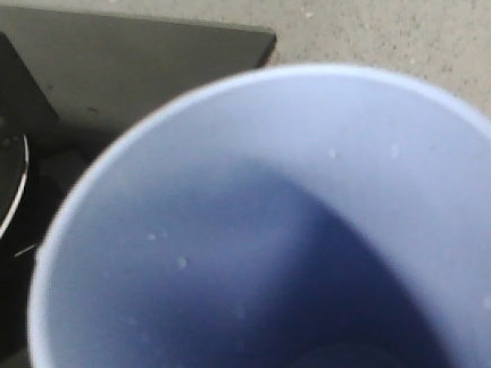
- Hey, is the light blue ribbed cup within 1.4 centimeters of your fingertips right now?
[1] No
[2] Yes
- 1
